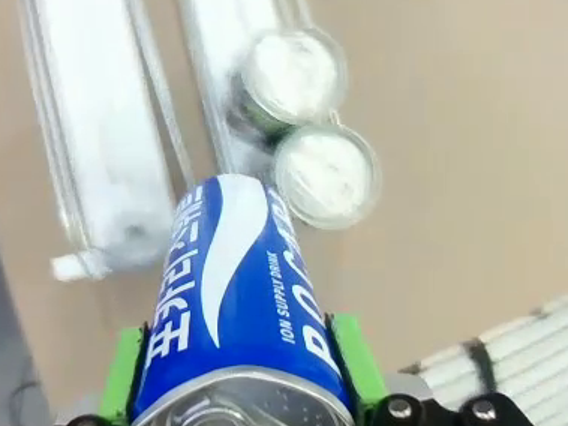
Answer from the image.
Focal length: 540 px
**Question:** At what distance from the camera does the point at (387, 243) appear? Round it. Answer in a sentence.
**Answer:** The point at (387, 243) lies at roughly 45 cm from the camera.

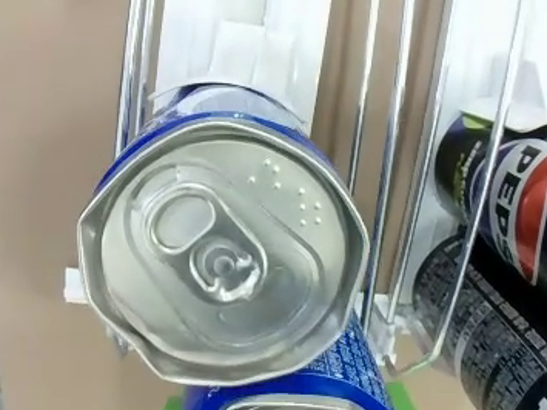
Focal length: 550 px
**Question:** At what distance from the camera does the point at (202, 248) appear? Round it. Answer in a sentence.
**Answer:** The point at (202, 248) lies at roughly 9 cm from the camera.

